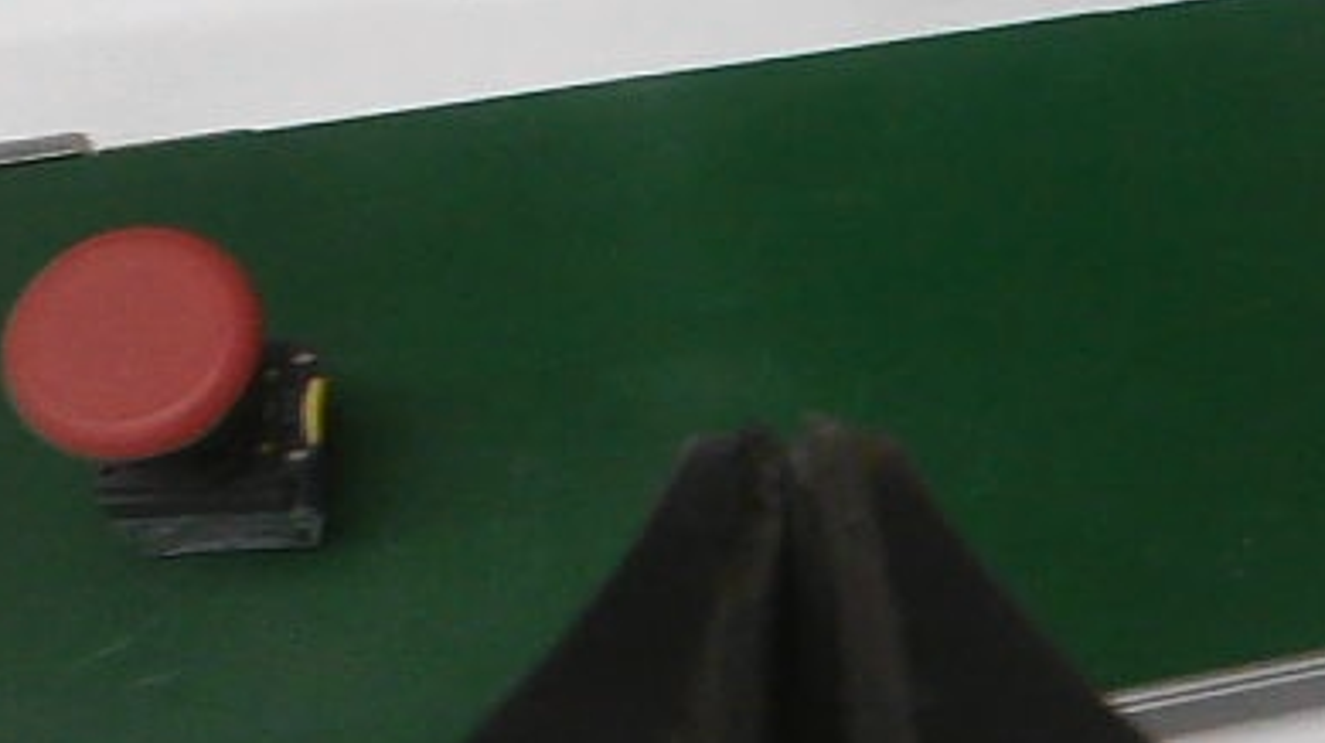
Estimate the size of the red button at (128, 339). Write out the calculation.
Physical size ~ 3.8 cm
Opposite edges: (51, 262), (212, 423)
Size in the image = sqrt((212 - 51)**2 + (423 - 262)**2) = 228 px
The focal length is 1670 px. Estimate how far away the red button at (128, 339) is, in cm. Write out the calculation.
Depth = focal length * physical size / size in the image = 1670 * 3.8 / 228 = 27.8 cm
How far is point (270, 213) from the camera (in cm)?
34.6
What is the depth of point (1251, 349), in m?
0.342
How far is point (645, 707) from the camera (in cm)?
8.0
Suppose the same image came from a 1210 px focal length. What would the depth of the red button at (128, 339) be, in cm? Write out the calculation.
Depth = focal length * physical size / size in the image = 1210 * 3.8 / 228 = 20.2 cm
